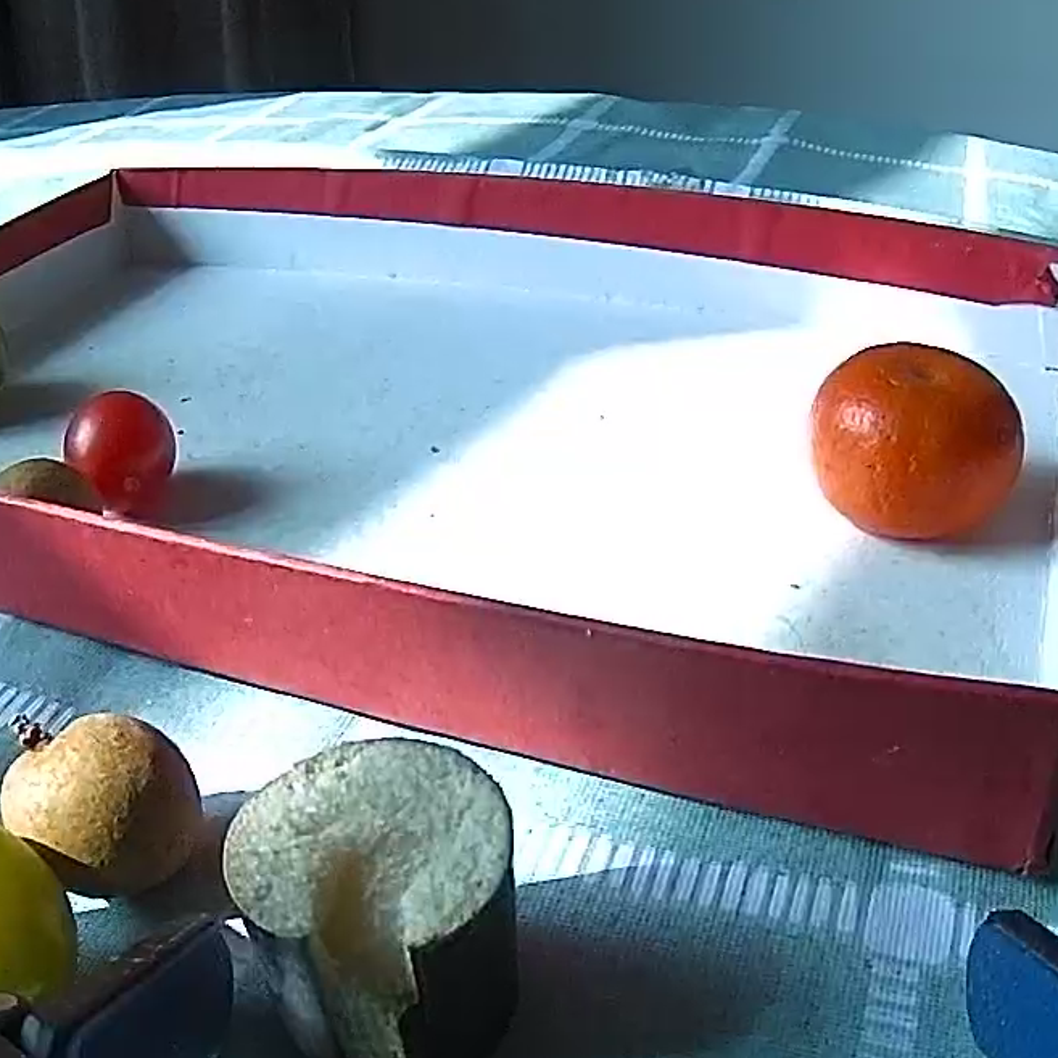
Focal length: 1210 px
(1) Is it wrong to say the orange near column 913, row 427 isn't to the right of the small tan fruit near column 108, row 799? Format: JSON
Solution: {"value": "yes"}
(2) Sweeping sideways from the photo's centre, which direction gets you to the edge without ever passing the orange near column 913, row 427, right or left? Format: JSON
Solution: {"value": "left"}
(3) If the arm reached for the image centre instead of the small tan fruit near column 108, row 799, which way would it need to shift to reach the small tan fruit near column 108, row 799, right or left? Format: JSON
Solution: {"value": "left"}
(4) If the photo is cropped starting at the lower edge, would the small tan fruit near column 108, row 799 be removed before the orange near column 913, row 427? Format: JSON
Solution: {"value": "yes"}
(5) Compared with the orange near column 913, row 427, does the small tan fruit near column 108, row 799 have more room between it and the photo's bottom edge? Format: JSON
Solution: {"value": "no"}
